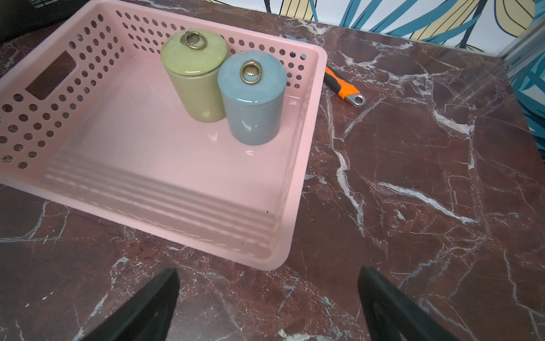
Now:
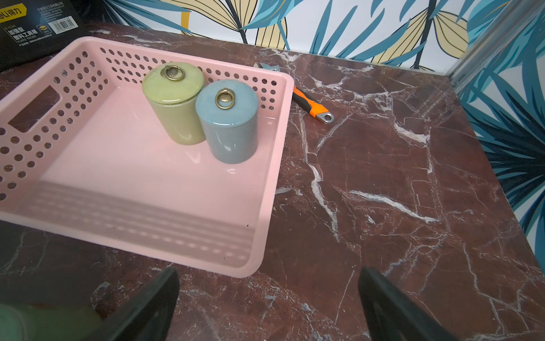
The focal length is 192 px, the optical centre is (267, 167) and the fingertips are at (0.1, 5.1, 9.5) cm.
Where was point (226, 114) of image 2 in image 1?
[251, 90]
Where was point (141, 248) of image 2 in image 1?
[158, 229]
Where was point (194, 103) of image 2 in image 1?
[216, 76]
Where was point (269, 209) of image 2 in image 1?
[296, 199]
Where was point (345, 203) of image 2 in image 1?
[372, 195]
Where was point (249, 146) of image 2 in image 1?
[272, 127]
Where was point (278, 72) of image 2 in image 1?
[309, 45]
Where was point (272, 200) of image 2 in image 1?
[300, 190]
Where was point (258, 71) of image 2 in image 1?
[286, 42]
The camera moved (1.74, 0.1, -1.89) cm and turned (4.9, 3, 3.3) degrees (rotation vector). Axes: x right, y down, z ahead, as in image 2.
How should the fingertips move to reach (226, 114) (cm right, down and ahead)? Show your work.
Match in image 1: (251, 90)
Lens distortion: small
Without the rotation = (251, 90) rotated by (-4.9, -3, -3.3) degrees = (238, 109)
Parallax in x = 238 - 226 = 12 px
Pixels from centre = 238 - 267 = -29 px
Depth = (focal length * move right - pixels from centre * move ahead) / parallax = (192 * 1.74 - (-29) * (-1.89)) / 12 = (334.08 - 54.81) / 12 = 279.27 / 12 = 23.3 cm
Right of the camera ≈ -5.0 cm
Down from the camera ≈ -6.0 cm
Offset = (right, down, depth) - fingertips = (-5.0, -6.0, 23.3) - (0.1, 5.1, 9.5) = (-5.1, -11.1, 13.8) cm
Would the fingertips close on that exact spot? no
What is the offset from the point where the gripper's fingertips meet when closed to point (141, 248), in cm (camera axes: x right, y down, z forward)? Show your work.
Match in image 1: (158, 229)
Lens distortion: small, but non-square pixels can throw off triangulation
Estimated depth ≈ 16.2 cm
Right of the camera ≈ -10.7 cm
Down from the camera ≈ 6.4 cm
Offset = (right, down, depth) - fingertips = (-10.7, 6.4, 16.2) - (0.1, 5.1, 9.5) = (-10.8, 1.3, 6.7) cm
Would the fingertips close on that exact spot? no
